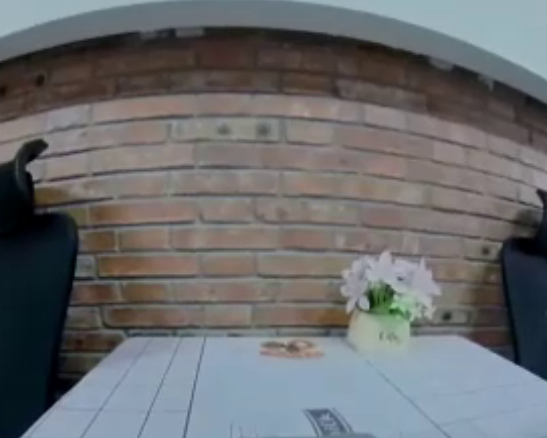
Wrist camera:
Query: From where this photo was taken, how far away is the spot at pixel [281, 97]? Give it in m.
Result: ~0.725 metres
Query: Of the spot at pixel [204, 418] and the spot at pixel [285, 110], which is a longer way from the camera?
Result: the spot at pixel [285, 110]
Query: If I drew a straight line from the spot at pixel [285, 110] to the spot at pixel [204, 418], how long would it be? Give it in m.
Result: ~0.651 metres
